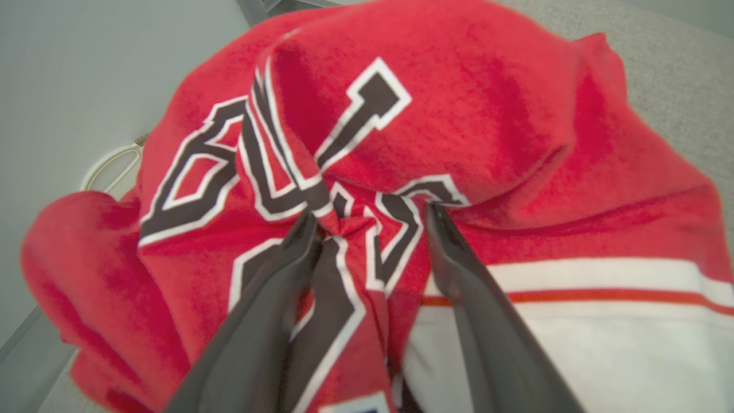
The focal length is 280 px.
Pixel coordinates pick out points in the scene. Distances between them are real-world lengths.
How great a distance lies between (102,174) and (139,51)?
20.2 cm

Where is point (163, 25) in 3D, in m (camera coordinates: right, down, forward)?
(-0.309, -0.262, 0.414)

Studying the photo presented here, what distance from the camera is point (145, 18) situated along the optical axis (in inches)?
15.29

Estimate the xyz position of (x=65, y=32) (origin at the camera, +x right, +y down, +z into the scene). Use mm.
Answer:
(-375, -204, 323)

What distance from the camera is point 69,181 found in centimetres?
40.0

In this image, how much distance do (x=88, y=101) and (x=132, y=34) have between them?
0.376 ft

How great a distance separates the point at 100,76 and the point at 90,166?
0.138 meters

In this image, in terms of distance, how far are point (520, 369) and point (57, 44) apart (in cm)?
54.2

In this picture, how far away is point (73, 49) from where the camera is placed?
33.8cm

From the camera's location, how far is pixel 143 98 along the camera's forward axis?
438mm

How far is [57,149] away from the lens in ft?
1.221

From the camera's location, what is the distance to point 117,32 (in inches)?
14.56

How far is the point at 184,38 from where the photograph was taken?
0.448 m

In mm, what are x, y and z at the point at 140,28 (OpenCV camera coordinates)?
(-327, -244, 390)

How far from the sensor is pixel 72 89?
35.6cm

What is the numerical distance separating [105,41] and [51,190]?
9.05 inches

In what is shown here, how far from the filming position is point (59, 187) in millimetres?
393
